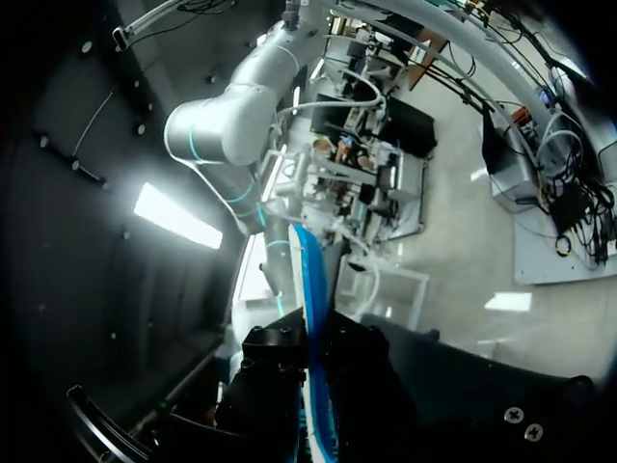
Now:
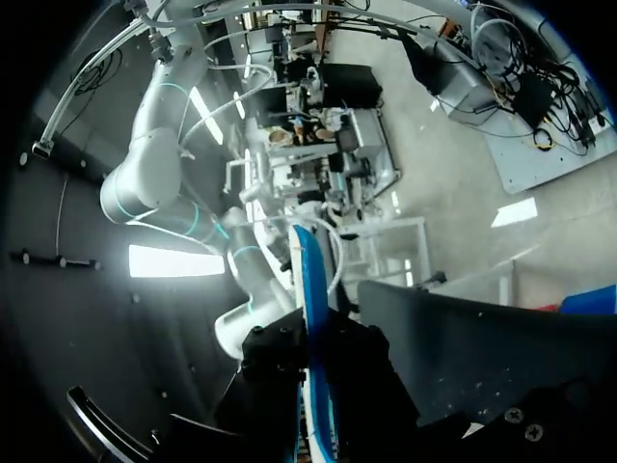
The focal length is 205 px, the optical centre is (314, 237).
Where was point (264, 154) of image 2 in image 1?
[308, 158]
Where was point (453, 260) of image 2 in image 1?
[442, 324]
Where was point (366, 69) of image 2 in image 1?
[429, 120]
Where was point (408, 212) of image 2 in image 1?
[415, 266]
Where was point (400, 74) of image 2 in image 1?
[459, 139]
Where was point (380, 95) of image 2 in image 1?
[432, 149]
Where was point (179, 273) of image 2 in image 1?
[178, 231]
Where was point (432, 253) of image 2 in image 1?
[424, 310]
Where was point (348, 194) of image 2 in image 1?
[363, 226]
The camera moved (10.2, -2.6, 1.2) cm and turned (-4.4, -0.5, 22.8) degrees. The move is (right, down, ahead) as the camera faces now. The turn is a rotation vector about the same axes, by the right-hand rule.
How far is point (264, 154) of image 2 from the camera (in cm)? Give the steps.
Same point in image 1: (308, 158)
Lens distortion: too large to triangulate
Depth ≈ 162.7 cm
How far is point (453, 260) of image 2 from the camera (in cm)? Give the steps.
Same point in image 1: (442, 324)
Lens distortion: too large to triangulate
Depth ≈ 103.9 cm
